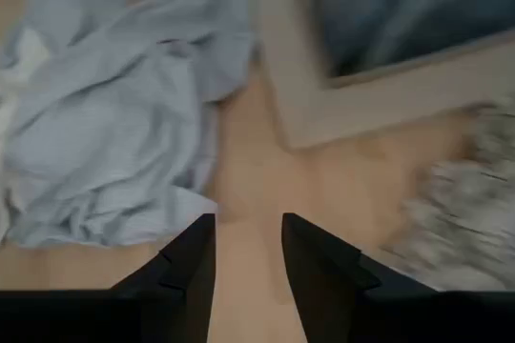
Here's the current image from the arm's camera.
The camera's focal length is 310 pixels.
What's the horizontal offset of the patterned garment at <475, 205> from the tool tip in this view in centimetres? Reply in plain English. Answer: Relative to the jaws, the side-to-side position of the patterned garment at <475, 205> is 24.2 cm right.
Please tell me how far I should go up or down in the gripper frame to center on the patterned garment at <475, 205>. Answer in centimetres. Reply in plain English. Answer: In the end effector's frame, the vertical correction needed to align with the patterned garment at <475, 205> is 8.0 cm down.
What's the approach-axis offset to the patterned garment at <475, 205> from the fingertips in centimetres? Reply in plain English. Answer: Depth-wise, along the approach, the patterned garment at <475, 205> lies in front of the fingers by 17.5 cm.
